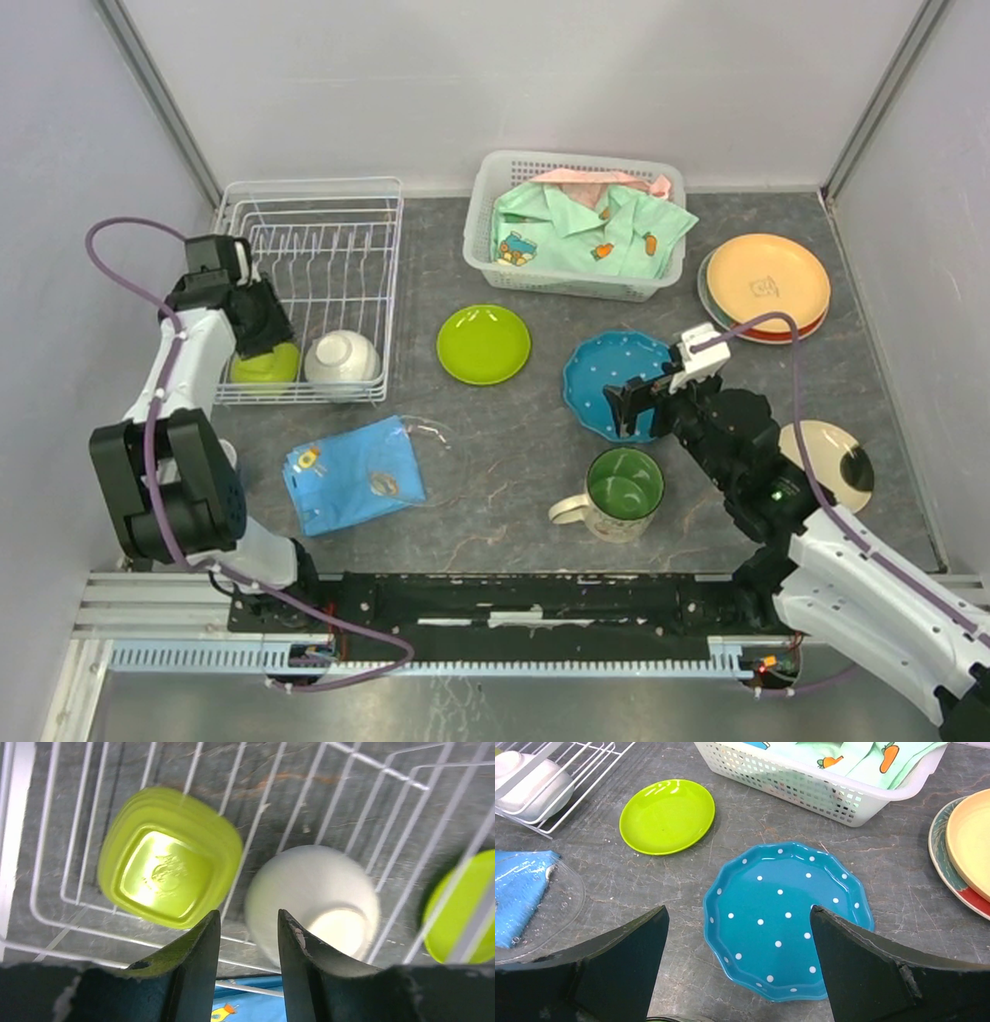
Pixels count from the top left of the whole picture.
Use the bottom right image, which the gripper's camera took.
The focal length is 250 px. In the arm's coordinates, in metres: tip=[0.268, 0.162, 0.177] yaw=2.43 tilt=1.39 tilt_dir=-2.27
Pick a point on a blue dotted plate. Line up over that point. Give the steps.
Blue dotted plate: at (780, 888)
Going straight down, the gripper lands at: (750, 963)
Gap right in the picture ≈ 0.041 m
Gap up in the picture ≈ 0.093 m
Picture right, in the arm's axes = (cos(yaw), sin(yaw)) = (cos(2.43), sin(2.43)) = (-0.757, 0.653)
Picture up, in the arm's axes = (-sin(yaw), cos(yaw)) = (-0.653, -0.757)
Move = gap right * picture right + gap up * picture up = 0.041 * (-0.757, 0.653) + 0.093 * (-0.653, -0.757) = (-0.092, -0.044) m
New position = tip + move = (0.268, 0.162) + (-0.092, -0.044) = (0.176, 0.118) m
Length of the move = sqrt((-0.092)^2 + (-0.044)^2) = 0.102 m
Already lined up (within 0.02 m)? 0.102 >= 0.02, so no
